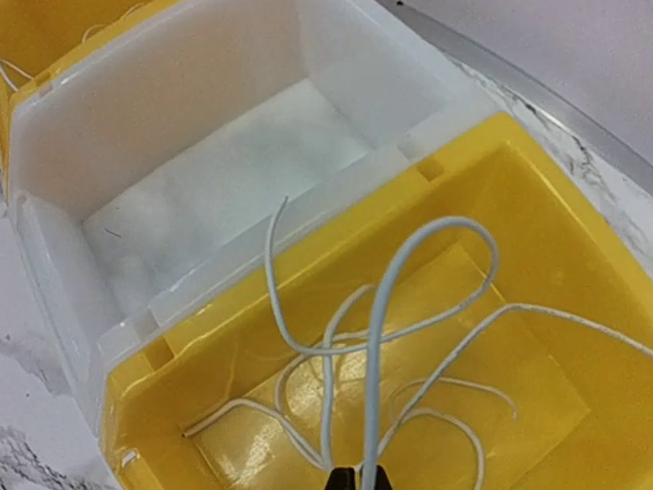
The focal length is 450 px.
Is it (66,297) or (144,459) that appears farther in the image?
(66,297)

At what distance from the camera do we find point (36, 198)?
7.10 inches

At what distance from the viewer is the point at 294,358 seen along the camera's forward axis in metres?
0.179

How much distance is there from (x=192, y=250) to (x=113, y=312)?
4.7 cm

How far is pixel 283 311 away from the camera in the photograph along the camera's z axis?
125 millimetres

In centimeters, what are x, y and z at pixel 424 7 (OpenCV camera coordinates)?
(6.3, -15.8, 26.8)

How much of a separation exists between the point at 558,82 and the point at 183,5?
0.210 metres

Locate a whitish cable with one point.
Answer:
[385, 339]

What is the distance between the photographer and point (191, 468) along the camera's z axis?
154 millimetres

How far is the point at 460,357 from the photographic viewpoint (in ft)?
0.583

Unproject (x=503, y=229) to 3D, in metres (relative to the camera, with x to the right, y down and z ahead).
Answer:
(0.063, -0.006, 0.154)

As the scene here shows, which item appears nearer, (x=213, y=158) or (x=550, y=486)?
(x=550, y=486)

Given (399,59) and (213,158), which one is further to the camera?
(213,158)

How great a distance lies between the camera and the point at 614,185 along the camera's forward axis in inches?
8.12

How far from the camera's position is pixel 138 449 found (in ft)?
0.435

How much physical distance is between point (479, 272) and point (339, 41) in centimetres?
11.6

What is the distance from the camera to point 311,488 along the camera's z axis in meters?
0.163

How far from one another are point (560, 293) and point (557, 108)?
14.8 cm
